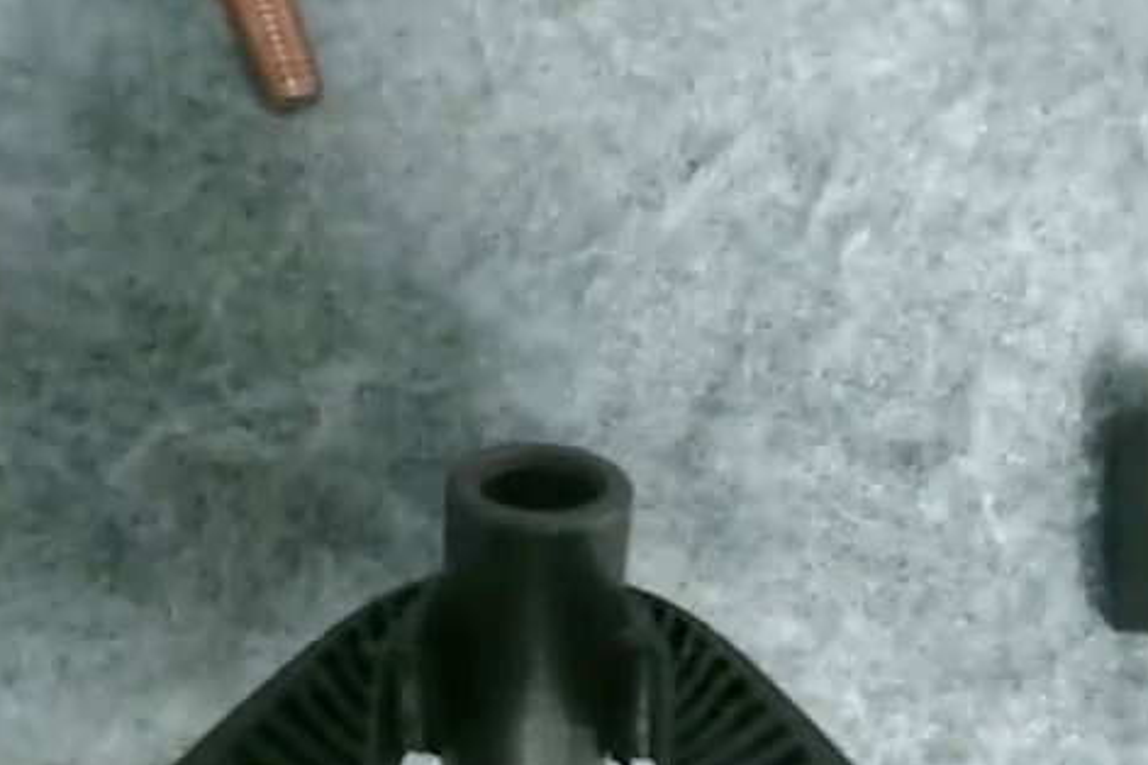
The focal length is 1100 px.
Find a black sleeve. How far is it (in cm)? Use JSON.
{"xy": [539, 556], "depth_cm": 10.1}
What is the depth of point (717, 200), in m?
0.169
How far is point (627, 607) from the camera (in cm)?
11.4
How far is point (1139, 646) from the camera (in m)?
0.168
